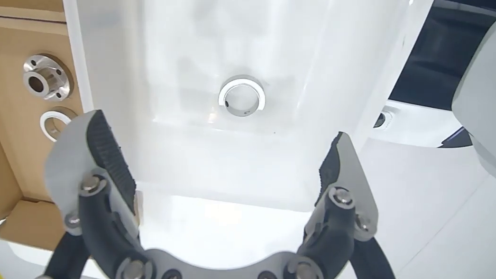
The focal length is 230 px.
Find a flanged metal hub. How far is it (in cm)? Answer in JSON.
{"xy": [44, 75], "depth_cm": 23.7}
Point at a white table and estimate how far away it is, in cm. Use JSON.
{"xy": [214, 231], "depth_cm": 37.6}
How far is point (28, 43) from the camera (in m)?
0.238
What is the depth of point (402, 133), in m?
0.621
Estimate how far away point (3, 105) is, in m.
0.283
